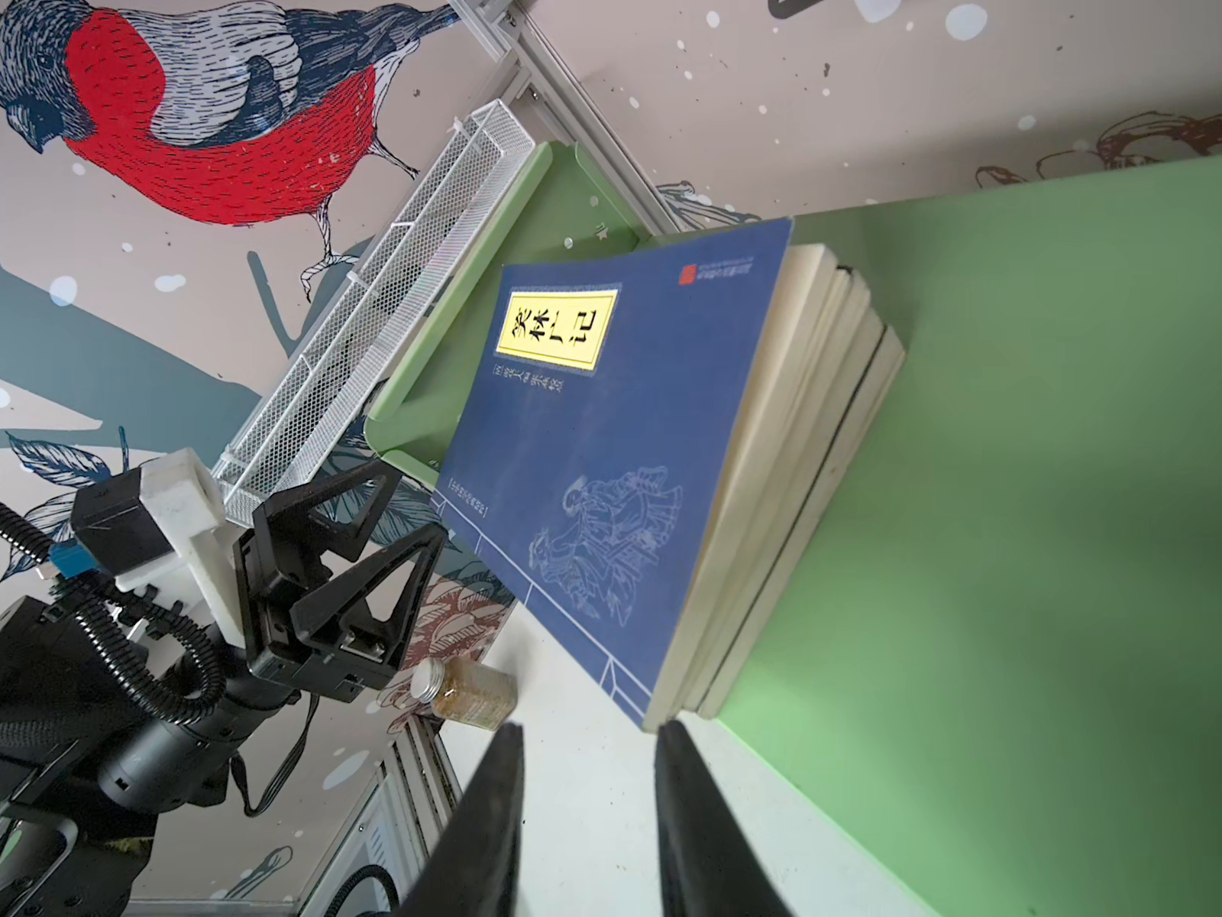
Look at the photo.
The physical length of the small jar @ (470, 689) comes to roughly 12cm.
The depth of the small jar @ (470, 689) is 58cm.
